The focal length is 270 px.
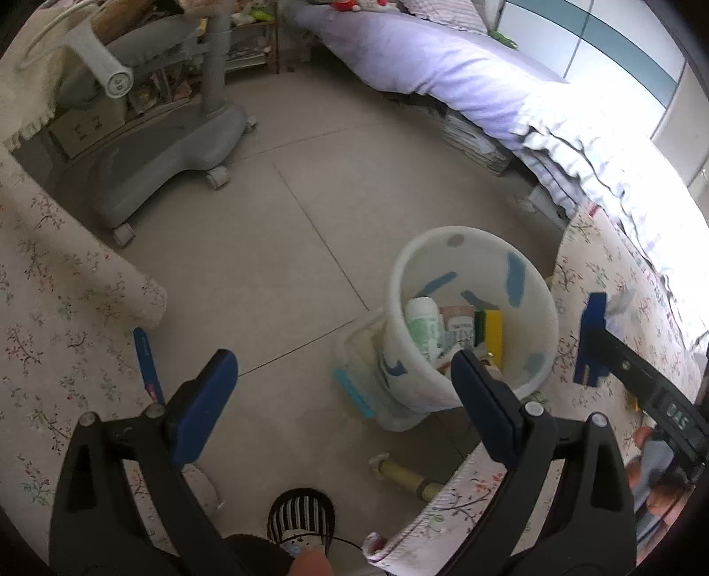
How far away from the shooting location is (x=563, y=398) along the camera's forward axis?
0.169m

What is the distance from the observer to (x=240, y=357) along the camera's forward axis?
0.470 metres

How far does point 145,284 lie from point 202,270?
8.15 inches

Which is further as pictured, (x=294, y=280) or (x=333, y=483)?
(x=294, y=280)

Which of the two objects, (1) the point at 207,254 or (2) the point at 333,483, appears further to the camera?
(1) the point at 207,254

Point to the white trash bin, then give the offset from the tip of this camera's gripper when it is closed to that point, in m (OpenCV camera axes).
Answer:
(477, 248), offset (0.151, -0.069, 0.150)

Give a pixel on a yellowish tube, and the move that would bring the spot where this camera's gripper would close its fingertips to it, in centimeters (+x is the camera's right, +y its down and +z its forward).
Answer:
(408,476), offset (9.5, 25.5, 18.3)

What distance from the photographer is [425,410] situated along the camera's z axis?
0.312 metres

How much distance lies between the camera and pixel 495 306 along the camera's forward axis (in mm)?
309

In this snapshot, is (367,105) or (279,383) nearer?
(279,383)

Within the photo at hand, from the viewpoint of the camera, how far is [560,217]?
2.344 feet

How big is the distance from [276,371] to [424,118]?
1.055m

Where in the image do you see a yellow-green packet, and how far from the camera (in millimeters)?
(490,330), 279 millimeters

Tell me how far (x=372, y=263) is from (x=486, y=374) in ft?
1.686

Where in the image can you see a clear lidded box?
(364, 372)

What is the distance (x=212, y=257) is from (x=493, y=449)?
2.018 feet

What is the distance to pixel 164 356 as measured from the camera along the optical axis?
0.449m

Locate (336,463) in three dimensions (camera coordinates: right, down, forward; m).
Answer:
(-0.011, 0.319, 0.393)

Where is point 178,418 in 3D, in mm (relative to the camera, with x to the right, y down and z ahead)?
(-47, 40, 60)

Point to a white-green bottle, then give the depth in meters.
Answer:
[423,326], 0.280 meters

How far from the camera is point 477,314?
295 mm

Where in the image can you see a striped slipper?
[301,514]

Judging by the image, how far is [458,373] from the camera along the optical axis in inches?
3.85
